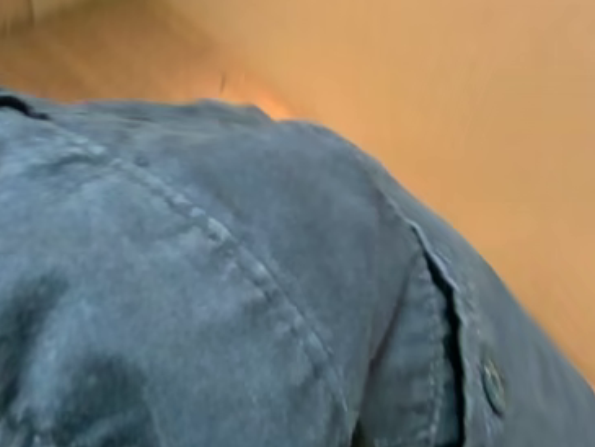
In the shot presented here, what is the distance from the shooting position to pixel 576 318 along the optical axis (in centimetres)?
36.5

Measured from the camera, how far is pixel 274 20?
0.419m

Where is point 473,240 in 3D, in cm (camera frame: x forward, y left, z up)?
(39.5, -13.1, -1.3)

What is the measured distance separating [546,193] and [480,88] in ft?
0.253

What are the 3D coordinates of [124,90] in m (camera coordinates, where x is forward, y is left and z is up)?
(0.440, 0.143, 0.110)

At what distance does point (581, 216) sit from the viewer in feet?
1.048

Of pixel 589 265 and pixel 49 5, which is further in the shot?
pixel 49 5

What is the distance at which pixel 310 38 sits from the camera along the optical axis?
0.403m

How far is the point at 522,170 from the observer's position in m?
0.331

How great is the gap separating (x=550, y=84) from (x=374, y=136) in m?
0.146

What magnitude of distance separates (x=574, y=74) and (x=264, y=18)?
24.3cm

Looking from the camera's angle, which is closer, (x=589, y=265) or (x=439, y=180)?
(x=589, y=265)

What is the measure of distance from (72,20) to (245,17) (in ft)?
0.523

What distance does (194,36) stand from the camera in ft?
1.608

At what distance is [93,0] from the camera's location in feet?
1.608

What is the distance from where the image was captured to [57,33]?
0.459 metres

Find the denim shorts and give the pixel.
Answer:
(101, 268)
